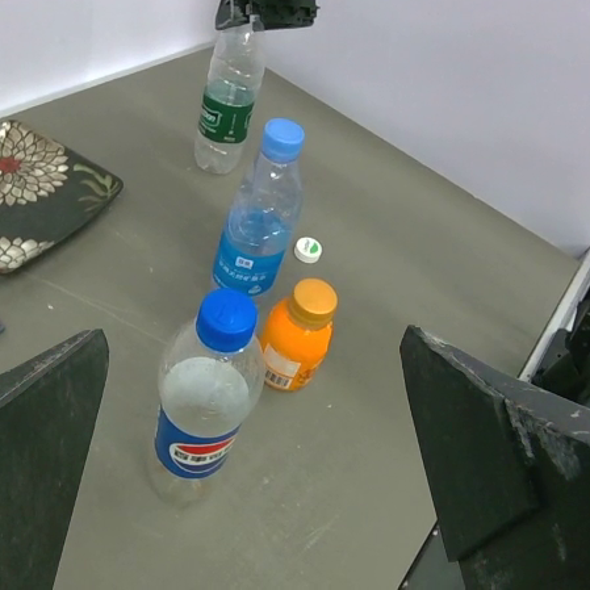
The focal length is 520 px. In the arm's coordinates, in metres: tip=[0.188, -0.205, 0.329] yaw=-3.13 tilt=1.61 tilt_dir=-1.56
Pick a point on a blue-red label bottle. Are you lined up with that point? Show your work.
Blue-red label bottle: at (203, 400)
Where the gripper would land if lowered straight down: (177, 581)
Offset right in the image ≈ -0.002 m
Offset up in the image ≈ 0.056 m
Image right, in the arm's axes = (cos(yaw), sin(yaw)) = (cos(-3.13), sin(-3.13)) = (-1.000, -0.012)
Image up, in the arm's axes = (-sin(yaw), cos(yaw)) = (0.012, -1.000)
Move = offset right · image right + offset up · image up = -0.002 · (-1.000, -0.012) + 0.056 · (0.012, -1.000) = (0.003, -0.056) m
New position = tip + move = (0.188, -0.205) + (0.003, -0.056) = (0.191, -0.261) m
Distance to move = √(0.003² + (-0.056)²) = 0.056 m
Lined up (within 0.02 m)? 0.056 ≥ 0.02, so no
